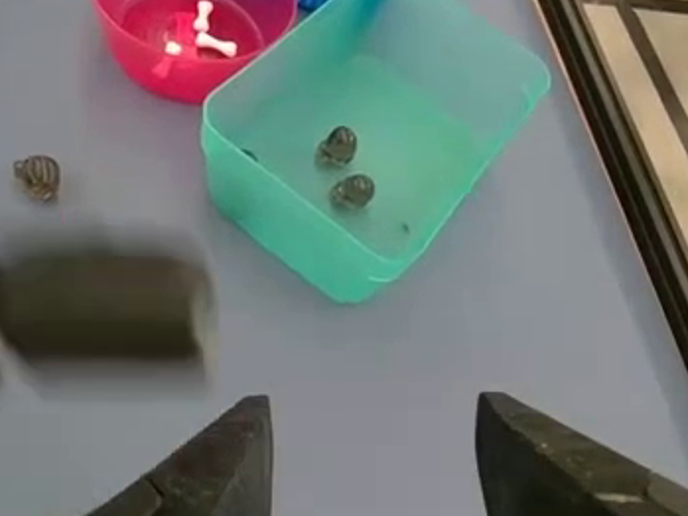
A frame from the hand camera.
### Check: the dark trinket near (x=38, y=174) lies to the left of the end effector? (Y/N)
Y

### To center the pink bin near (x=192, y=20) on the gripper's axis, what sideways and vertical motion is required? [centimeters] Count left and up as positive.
8.7, 9.5

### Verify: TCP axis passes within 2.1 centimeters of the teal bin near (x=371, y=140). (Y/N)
N

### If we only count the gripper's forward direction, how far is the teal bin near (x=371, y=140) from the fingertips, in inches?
12.7

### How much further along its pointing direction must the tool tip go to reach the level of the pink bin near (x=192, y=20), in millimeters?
347

